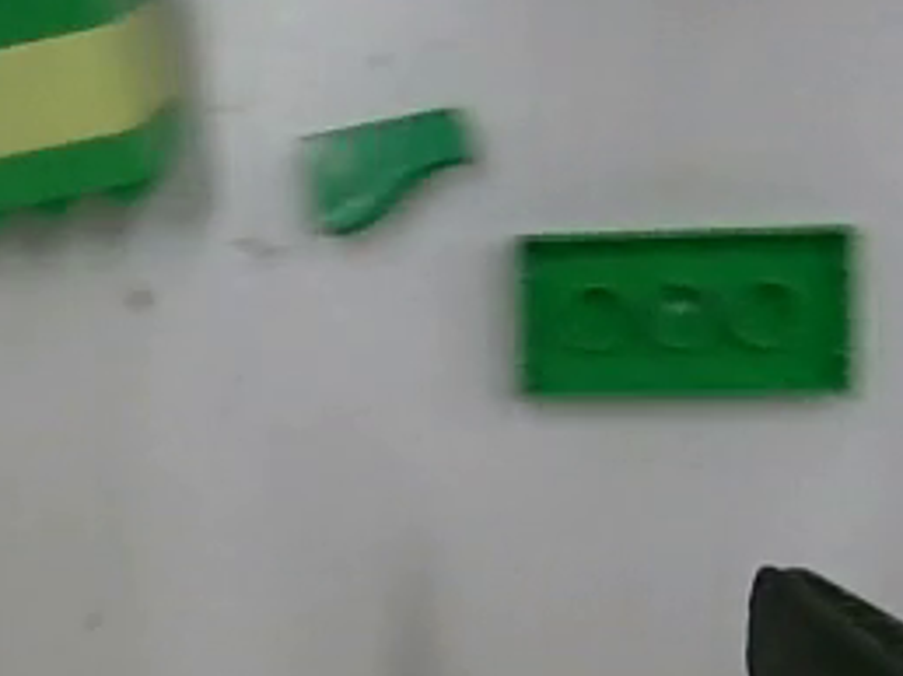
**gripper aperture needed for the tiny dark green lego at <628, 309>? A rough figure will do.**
0.03 m

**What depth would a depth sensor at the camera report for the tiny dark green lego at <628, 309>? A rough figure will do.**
0.26 m

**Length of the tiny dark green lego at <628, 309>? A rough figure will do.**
0.06 m

